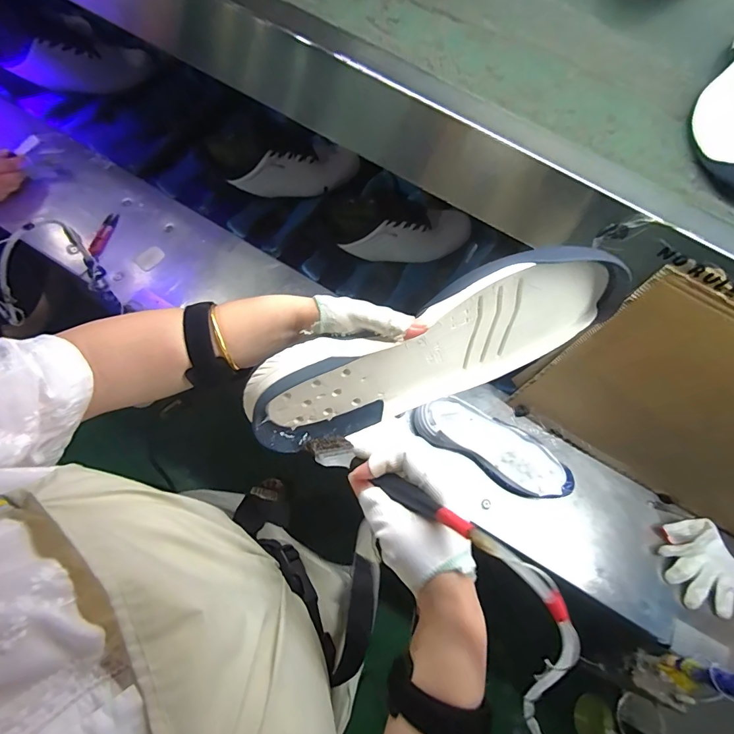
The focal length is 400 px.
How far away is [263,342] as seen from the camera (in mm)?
355

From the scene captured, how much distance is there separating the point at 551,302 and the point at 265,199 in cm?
72.8

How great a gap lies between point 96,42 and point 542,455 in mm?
1372

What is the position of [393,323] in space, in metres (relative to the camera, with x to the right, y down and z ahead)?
(0.022, -0.035, 0.324)

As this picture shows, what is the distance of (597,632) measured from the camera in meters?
0.702

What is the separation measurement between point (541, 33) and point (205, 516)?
0.600m

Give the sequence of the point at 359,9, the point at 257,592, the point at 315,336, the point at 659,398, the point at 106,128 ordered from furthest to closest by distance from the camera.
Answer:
the point at 106,128, the point at 659,398, the point at 359,9, the point at 315,336, the point at 257,592

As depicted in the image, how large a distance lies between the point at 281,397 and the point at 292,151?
0.685 meters

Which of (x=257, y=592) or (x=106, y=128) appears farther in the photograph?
(x=106, y=128)

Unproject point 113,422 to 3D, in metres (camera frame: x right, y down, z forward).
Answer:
(-0.535, 0.116, 0.843)

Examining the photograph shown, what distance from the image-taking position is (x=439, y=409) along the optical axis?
0.680 metres

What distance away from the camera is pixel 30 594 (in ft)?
0.576

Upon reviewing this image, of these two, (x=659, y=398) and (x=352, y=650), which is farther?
(x=659, y=398)

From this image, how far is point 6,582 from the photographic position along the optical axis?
17.3cm

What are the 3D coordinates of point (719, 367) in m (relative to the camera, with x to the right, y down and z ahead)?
(0.390, 0.000, 0.442)

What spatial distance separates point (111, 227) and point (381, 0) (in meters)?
0.641

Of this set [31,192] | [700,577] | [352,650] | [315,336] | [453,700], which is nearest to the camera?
[453,700]

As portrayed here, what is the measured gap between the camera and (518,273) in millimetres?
329

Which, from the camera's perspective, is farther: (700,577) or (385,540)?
(700,577)

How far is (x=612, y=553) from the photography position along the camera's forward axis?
669mm

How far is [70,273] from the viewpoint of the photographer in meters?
0.746

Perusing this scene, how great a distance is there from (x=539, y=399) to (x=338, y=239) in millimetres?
488

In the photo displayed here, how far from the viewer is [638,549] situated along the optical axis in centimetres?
68.0
